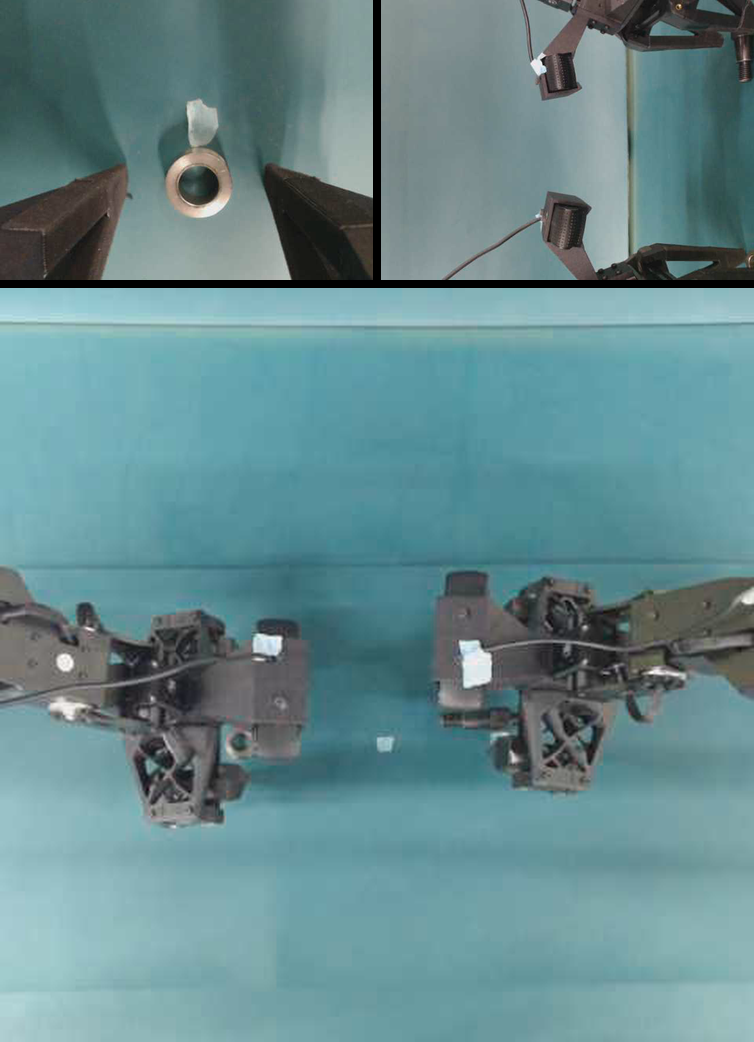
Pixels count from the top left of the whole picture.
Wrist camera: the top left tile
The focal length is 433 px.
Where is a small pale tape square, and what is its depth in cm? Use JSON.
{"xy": [202, 122], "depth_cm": 16.8}
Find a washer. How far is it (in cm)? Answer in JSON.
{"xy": [199, 182], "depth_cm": 17.3}
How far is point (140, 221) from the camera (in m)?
0.18
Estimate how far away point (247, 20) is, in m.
0.16
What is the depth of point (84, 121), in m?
0.17
